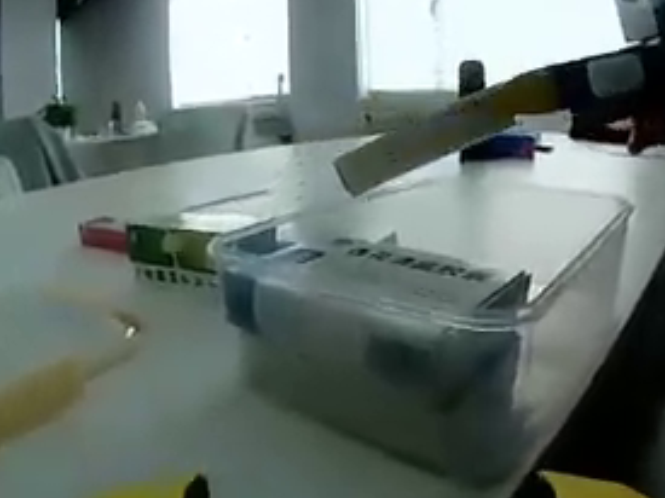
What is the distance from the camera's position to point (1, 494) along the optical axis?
16.2 centimetres

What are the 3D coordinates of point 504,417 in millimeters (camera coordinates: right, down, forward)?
(58, 59, 163)

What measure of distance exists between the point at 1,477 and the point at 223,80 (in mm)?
4173

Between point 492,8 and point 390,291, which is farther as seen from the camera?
point 492,8

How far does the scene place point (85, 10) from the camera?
533.0cm

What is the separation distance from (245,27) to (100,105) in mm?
2696

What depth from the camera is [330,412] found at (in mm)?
208

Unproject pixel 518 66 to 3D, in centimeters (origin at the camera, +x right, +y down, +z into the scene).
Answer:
(96.1, -96.1, 243.7)

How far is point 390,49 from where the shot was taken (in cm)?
294.4

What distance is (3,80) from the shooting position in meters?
4.55

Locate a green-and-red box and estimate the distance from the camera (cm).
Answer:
[175, 240], 37.6 cm

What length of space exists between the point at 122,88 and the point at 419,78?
3607 millimetres

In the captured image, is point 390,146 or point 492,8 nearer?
point 390,146

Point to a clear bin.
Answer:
[436,320]

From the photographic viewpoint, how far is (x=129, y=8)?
15.238ft

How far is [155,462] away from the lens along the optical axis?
7.53 inches

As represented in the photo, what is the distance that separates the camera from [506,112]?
10.37 inches

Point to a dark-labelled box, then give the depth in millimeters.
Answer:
(412, 271), 224 millimeters

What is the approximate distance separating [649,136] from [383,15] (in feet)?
9.68

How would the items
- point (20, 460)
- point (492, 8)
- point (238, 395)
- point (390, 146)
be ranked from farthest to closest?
point (492, 8) → point (390, 146) → point (238, 395) → point (20, 460)
